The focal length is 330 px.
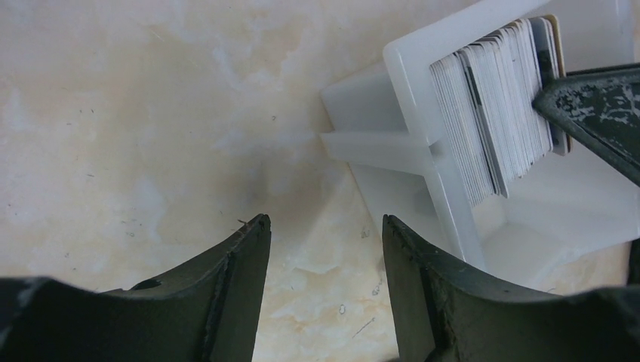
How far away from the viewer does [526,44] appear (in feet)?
0.38

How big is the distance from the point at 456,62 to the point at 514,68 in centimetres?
2.7

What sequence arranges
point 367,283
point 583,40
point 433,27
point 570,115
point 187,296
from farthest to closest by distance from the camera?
1. point 367,283
2. point 583,40
3. point 570,115
4. point 433,27
5. point 187,296

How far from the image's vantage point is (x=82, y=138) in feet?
0.41

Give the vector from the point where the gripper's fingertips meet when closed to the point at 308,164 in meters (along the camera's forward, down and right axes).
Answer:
(0.019, -0.028, -0.009)

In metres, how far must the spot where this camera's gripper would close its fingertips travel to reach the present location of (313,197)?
0.03

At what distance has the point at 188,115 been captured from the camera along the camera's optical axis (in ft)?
0.46

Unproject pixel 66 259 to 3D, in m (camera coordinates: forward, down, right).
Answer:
(0.129, 0.031, -0.104)

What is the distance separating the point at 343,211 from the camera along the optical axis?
0.18 m

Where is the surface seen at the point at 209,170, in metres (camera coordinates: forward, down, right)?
(0.147, -0.005, -0.053)

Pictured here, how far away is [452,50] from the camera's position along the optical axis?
0.10 meters

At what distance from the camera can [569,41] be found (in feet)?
0.46

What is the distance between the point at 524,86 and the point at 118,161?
160 mm

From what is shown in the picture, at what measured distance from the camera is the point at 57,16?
0.12 m

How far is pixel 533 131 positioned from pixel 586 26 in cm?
5.7

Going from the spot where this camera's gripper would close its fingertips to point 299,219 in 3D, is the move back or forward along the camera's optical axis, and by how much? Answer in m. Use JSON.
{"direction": "forward", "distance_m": 0.021}

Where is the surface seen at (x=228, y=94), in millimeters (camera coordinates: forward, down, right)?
(147, -39, -44)

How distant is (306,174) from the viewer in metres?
0.17

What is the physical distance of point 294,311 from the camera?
0.579ft

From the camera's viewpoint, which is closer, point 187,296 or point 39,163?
point 187,296

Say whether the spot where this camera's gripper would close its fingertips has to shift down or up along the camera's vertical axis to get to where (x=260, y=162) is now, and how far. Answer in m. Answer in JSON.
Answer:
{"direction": "up", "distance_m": 0.028}

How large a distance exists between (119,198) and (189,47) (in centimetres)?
7.0

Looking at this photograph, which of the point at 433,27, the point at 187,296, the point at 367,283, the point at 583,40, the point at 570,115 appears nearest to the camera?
the point at 187,296

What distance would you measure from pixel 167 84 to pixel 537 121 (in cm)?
14.9

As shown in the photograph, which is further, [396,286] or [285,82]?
[285,82]

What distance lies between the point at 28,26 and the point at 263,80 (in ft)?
0.28

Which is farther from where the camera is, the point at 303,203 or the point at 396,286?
the point at 303,203
